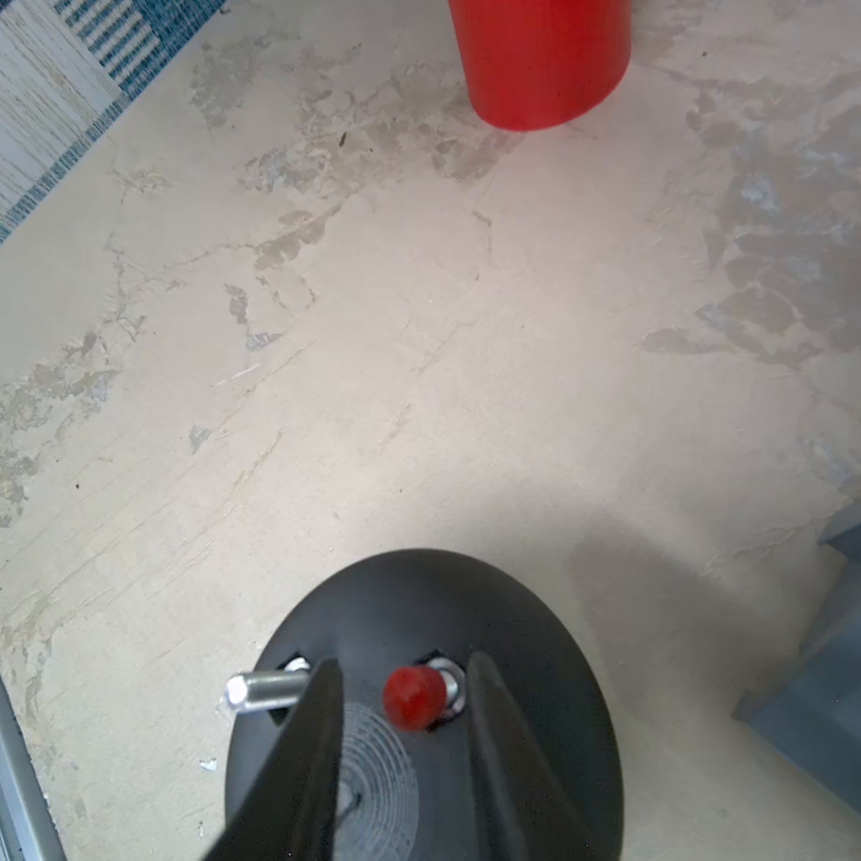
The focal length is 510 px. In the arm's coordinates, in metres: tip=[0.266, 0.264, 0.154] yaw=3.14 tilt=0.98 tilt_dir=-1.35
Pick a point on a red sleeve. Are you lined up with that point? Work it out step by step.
Red sleeve: at (415, 695)
Going straight down, the gripper lands at: (434, 693)
Error right in the image ≈ -0.004 m
Error up in the image ≈ -0.001 m
Image right, in the arm's axes = (cos(yaw), sin(yaw)) = (cos(3.14), sin(3.14)) = (-1.000, 0.002)
Image up, in the arm's axes = (-sin(yaw), cos(yaw)) = (-0.002, -1.000)
Move = error right * image right + error up * image up = -0.004 * (-1.000, 0.002) + (-0.001) * (-0.002, -1.000) = (0.004, 0.001) m
Target = tip + move = (0.266, 0.264) + (0.004, 0.001) = (0.270, 0.265) m
Distance to move = sqrt(0.004^2 + 0.001^2) = 0.004 m
Lined up (within 0.02 m)? 0.004 < 0.02, so yes
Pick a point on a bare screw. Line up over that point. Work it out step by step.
Bare screw: at (257, 692)
Going straight down, the gripper lands at: (434, 693)
Error right in the image ≈ -0.041 m
Error up in the image ≈ 0.000 m
Image right, in the arm's axes = (cos(yaw), sin(yaw)) = (cos(3.14), sin(3.14)) = (-1.000, 0.002)
Image up, in the arm's axes = (-sin(yaw), cos(yaw)) = (-0.002, -1.000)
Move = error right * image right + error up * image up = -0.041 * (-1.000, 0.002) + 0.000 * (-0.002, -1.000) = (0.041, 0.000) m
Target = tip + move = (0.266, 0.264) + (0.041, 0.000) = (0.307, 0.264) m
Distance to move = sqrt(0.041^2 + 0.000^2) = 0.041 m
Lined up before moving (within 0.02 m)? 0.041 >= 0.02, so no
